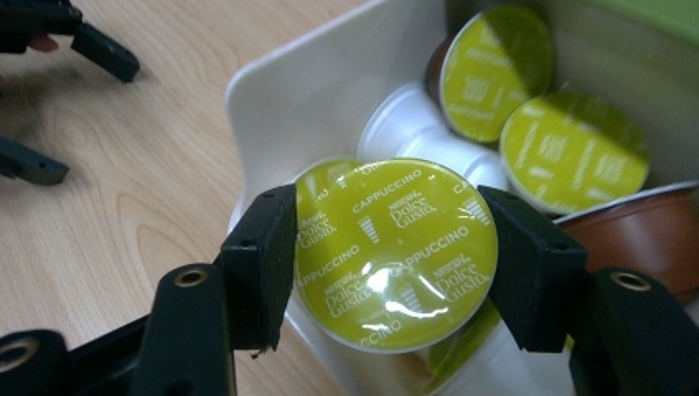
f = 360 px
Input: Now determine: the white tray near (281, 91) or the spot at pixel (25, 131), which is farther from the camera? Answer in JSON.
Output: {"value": "spot at pixel (25, 131)"}
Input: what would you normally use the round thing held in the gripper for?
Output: it's normally put in a pod coffee machine to make a drink.
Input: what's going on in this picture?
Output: a black gripper is holding a green-lidded cappuccino capsule above a white container with more capsules in it, on a wooden surface.
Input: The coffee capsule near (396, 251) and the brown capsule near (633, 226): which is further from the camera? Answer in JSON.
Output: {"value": "brown capsule"}
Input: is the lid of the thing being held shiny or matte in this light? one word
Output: shiny
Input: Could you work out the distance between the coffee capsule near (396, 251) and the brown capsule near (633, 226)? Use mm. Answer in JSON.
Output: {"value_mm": 79}
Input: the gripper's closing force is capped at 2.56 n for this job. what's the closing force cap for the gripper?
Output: the closing force is capped at 2.56 n.
